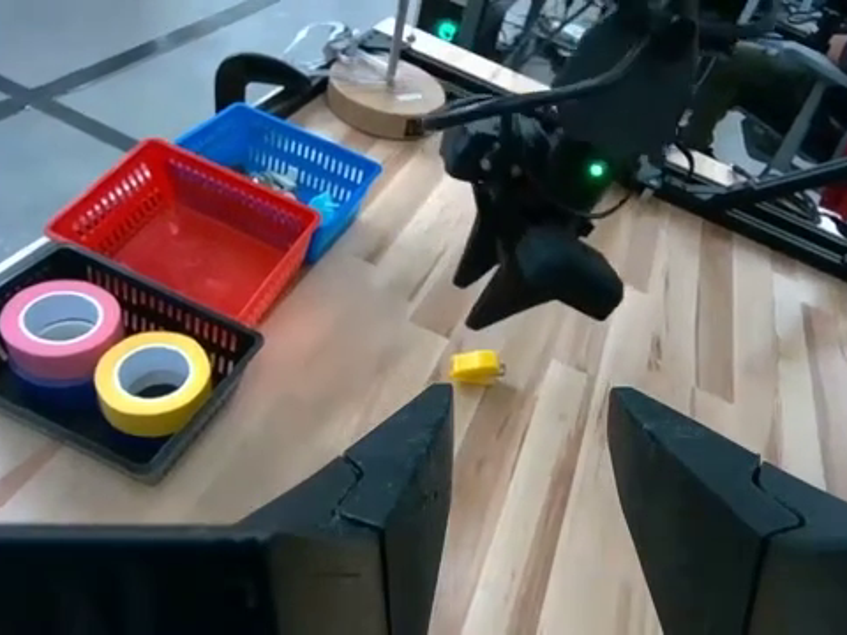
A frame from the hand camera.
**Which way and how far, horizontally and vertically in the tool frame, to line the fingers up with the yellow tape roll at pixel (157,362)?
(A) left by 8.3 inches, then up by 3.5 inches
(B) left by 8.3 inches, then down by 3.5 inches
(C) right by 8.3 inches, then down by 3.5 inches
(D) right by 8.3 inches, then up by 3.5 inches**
(B)

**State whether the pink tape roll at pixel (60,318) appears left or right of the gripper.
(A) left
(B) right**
(A)

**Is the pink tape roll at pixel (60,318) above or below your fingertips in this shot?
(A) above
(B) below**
(A)

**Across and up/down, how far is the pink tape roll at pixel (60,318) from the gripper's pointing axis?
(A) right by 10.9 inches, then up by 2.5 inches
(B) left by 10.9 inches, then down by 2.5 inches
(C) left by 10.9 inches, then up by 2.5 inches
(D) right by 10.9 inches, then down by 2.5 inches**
(B)

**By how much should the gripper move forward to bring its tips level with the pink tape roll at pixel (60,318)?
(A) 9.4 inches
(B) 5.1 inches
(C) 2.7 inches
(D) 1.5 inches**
(A)

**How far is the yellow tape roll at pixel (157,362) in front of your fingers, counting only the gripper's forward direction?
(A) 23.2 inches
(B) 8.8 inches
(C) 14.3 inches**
(B)

